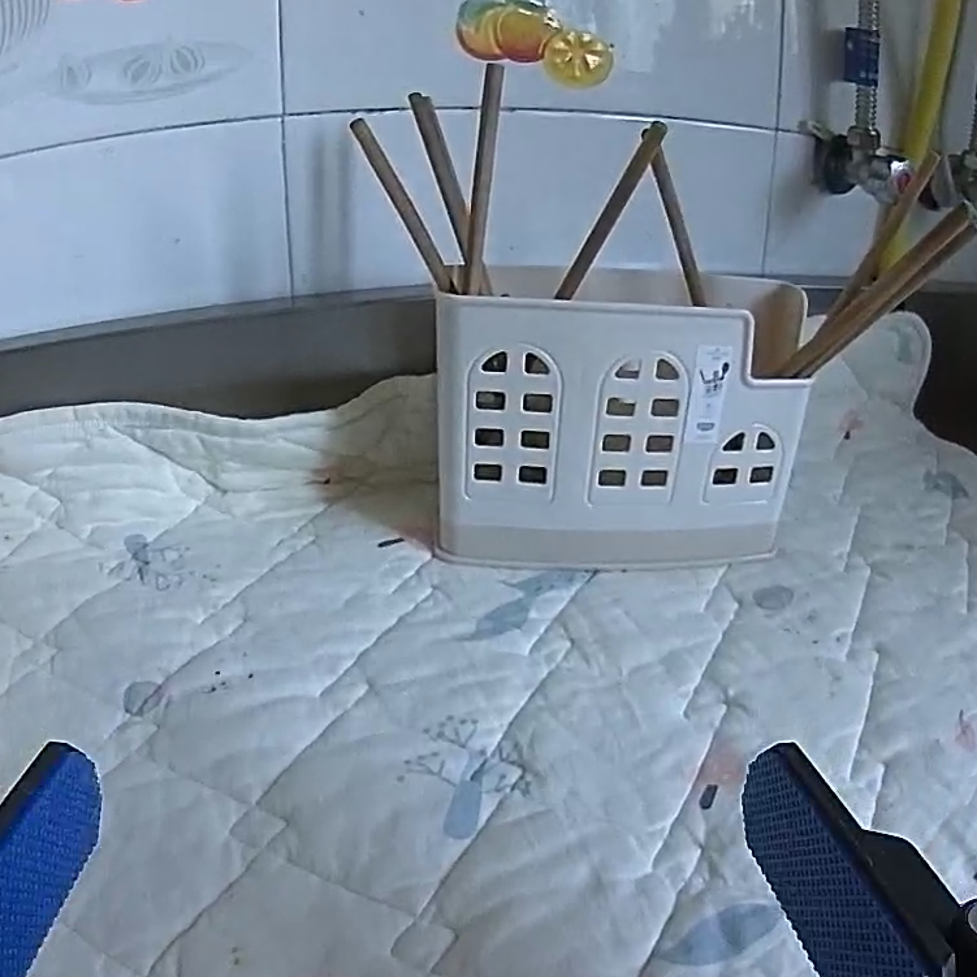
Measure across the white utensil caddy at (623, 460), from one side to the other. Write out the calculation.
Real size ≈ 15.4 cm
Edges: (623, 271), (623, 566)
Apparent size = 566 − 271 = 295 px
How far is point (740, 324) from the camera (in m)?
0.344
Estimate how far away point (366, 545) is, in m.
0.429
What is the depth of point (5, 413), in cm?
41.4
